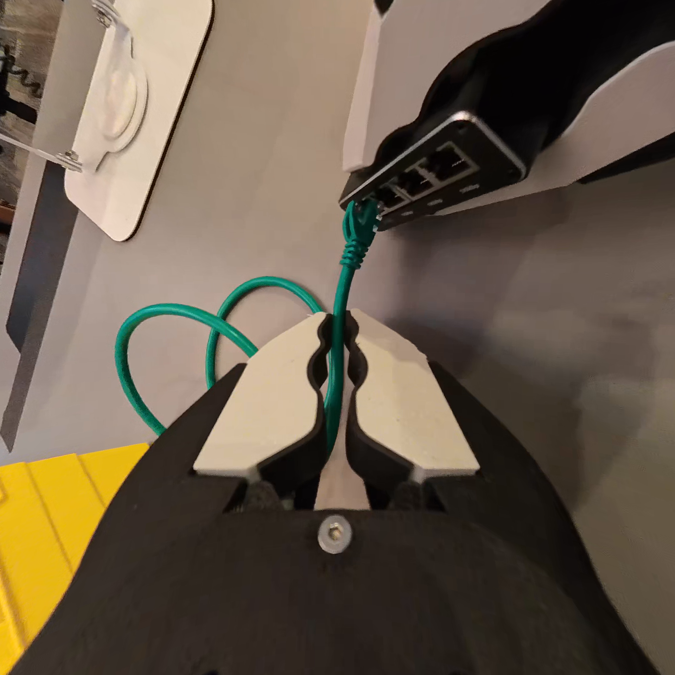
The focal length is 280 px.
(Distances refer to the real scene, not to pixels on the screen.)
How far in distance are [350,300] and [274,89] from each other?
0.164 meters

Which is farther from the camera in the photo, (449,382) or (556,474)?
(556,474)

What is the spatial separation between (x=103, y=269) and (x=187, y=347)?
15.7cm

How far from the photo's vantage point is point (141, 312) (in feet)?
0.469

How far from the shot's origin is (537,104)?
0.235ft

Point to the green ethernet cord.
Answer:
(341, 292)

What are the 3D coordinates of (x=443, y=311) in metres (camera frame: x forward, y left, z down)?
(0.146, -0.055, -0.013)

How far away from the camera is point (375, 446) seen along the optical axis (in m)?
0.067

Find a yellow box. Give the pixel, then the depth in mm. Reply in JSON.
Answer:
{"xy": [55, 529], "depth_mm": 163}

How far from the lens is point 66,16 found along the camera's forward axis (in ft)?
1.150

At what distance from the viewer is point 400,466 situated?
0.209 feet

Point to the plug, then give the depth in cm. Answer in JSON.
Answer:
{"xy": [360, 222], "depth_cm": 12.4}

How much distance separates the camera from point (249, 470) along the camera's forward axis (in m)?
0.063

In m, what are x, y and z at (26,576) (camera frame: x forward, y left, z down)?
(0.141, 0.154, 0.119)

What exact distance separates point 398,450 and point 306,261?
144mm

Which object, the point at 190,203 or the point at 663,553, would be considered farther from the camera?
the point at 190,203

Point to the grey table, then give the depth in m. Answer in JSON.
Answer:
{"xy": [255, 146], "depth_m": 0.206}

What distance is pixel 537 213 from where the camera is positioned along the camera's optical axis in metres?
0.129

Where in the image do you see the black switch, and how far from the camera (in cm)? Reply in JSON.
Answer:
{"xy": [438, 171], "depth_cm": 8.8}

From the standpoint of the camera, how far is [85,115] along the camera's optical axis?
312 millimetres

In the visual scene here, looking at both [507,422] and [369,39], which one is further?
[507,422]

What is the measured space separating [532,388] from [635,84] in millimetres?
104
